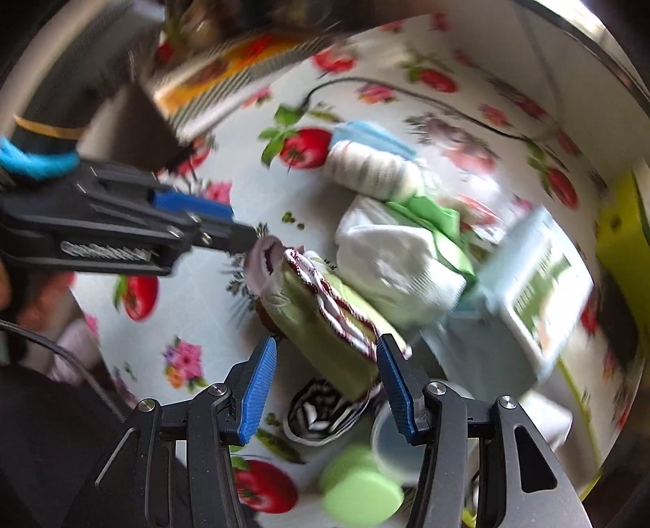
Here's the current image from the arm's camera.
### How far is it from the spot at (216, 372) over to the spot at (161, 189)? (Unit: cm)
16.0

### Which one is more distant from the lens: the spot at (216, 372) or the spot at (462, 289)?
spot at (216, 372)

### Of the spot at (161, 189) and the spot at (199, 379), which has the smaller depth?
spot at (161, 189)

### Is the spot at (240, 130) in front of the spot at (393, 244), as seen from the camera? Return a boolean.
false

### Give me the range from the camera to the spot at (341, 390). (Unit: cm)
15.4

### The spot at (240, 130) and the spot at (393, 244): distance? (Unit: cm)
25.7

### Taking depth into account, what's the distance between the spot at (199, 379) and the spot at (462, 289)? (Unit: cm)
23.8

